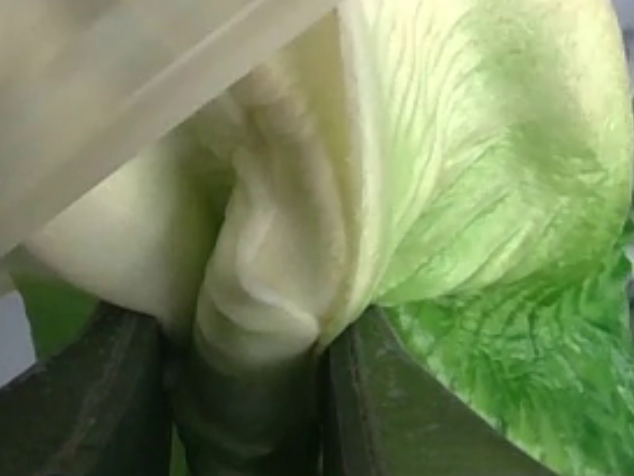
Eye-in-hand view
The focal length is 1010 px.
<question>Which one is more in the foreground, point <375, 219> or point <512, 261>?</question>
<answer>Point <375, 219></answer>
<question>Work out how far the spot at pixel <249, 47> is from the camera's viewpoint. [meters] No need to be exact.</question>
<answer>0.09 meters</answer>
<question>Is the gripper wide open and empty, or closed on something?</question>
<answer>The gripper is closed on a pale, folded piece of material.</answer>
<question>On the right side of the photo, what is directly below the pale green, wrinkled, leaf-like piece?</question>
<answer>Bright green, ruffled material</answer>
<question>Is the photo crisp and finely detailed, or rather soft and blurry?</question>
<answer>The photo is rather soft and blurry, with little fine detail.</answer>
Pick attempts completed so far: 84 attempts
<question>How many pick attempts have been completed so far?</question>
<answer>So far, 84 attempts have been completed.</answer>
